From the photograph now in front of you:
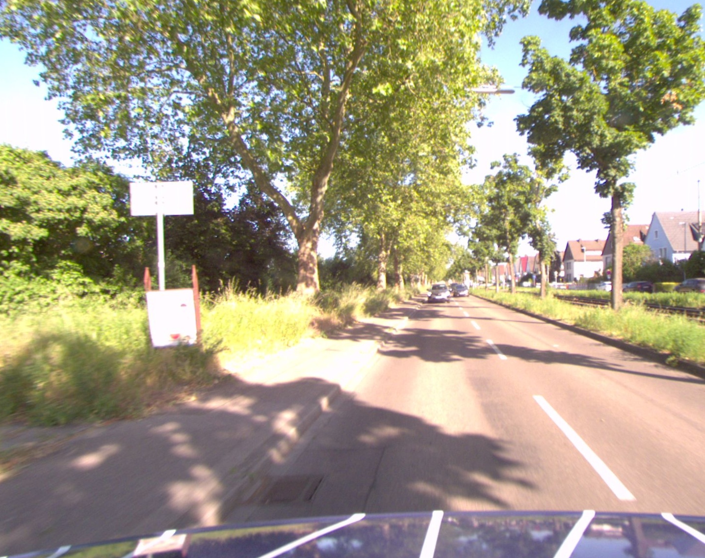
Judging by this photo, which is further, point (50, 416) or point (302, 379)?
point (302, 379)

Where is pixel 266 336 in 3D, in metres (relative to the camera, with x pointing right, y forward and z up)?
(-1.56, 9.35, -1.14)

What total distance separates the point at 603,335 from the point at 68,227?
45.1 ft

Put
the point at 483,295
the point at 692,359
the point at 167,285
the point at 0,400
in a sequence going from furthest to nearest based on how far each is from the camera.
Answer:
1. the point at 483,295
2. the point at 167,285
3. the point at 692,359
4. the point at 0,400

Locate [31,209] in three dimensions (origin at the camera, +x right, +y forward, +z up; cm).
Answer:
(-705, 1191, 158)

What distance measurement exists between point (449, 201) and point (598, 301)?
14931 millimetres

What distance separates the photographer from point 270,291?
85.2 ft

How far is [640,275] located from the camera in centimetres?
4932

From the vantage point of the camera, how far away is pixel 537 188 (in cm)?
2253

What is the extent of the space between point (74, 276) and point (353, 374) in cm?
976

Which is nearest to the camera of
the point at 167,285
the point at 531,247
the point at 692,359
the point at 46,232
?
the point at 692,359

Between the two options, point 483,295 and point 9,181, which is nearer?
point 9,181

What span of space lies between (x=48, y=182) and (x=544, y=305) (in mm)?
18876

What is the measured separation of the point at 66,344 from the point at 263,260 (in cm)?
1384

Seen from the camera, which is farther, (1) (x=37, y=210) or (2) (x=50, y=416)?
(1) (x=37, y=210)

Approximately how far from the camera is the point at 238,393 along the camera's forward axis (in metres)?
6.95

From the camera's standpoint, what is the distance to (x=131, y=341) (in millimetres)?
8035

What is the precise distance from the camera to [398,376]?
26.8 feet

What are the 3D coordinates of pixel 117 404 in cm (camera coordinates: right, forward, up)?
(-241, 537, -135)

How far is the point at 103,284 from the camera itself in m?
15.1

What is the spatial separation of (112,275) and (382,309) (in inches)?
497

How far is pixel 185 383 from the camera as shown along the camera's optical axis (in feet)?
22.1

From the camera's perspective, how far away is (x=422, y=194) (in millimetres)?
37527
